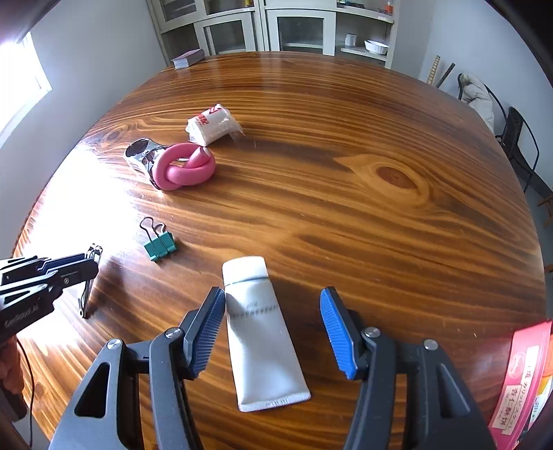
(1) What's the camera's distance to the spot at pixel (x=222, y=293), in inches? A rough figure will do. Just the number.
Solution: 5
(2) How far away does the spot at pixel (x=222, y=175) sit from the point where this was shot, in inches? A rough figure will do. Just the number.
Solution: 8
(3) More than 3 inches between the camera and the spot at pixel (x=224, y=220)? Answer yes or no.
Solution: yes
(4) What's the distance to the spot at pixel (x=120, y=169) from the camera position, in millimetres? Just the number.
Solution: 228
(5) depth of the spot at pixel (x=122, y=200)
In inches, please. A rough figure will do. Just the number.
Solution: 8
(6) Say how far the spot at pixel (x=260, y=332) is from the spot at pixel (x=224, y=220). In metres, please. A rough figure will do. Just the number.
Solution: 0.10
